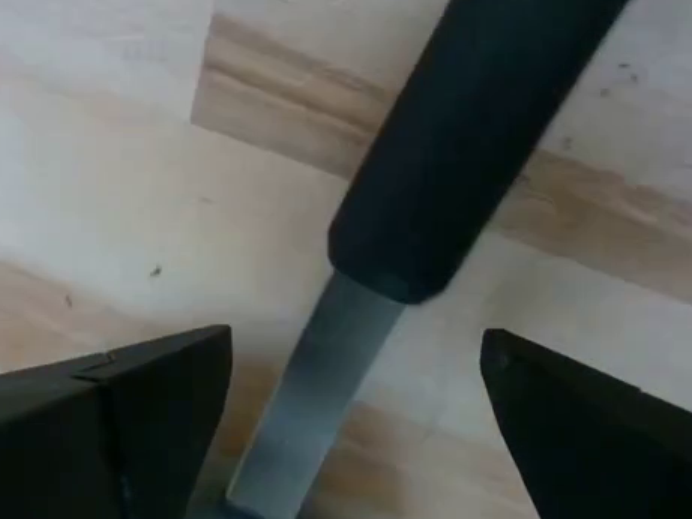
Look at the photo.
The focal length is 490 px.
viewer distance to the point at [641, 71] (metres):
0.088
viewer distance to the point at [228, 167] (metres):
0.102
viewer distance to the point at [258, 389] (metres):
0.125
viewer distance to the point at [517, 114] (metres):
0.081
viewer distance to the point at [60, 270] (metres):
0.117
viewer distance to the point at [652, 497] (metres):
0.063
